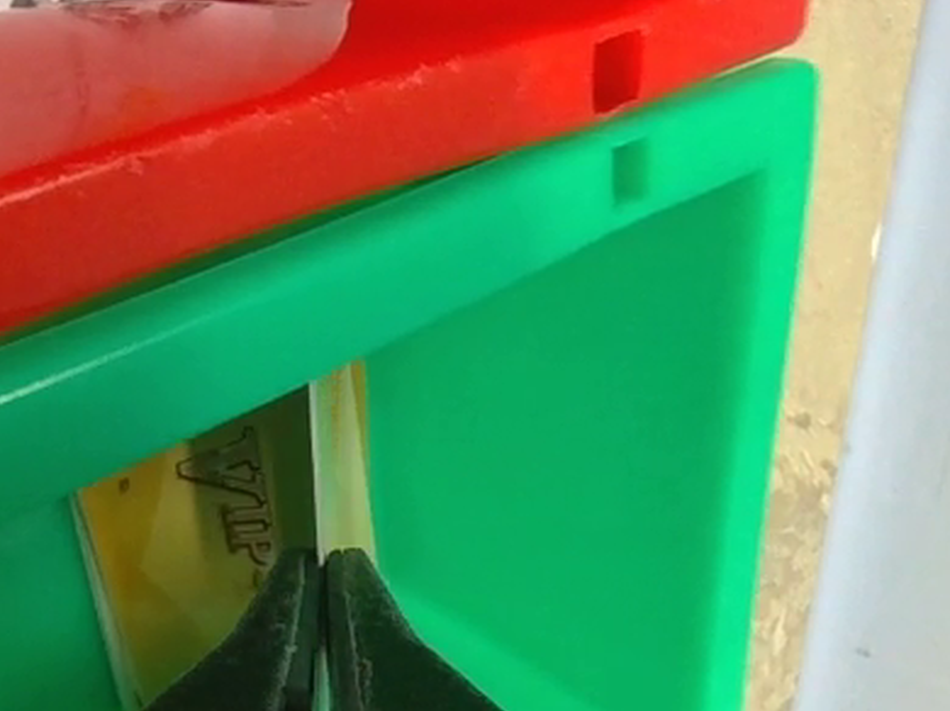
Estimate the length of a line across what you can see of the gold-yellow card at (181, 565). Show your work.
Actual size ~ 3.9 cm
Edge pixels: (99, 604), (313, 503)
Apparent size = sqrt((313 - 99)**2 + (604 - 503)**2) = 237 px
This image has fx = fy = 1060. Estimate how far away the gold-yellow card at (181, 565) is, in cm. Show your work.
Distance = focal length * actual size / apparent size = 1060 * 3.9 / 237 = 17.4 cm
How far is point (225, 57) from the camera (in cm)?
9.6
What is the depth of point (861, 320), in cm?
33.1
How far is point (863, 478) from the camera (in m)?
0.372
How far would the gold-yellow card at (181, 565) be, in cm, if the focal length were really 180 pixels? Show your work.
Distance = focal length * actual size / apparent size = 180 * 3.9 / 237 = 3.0 cm
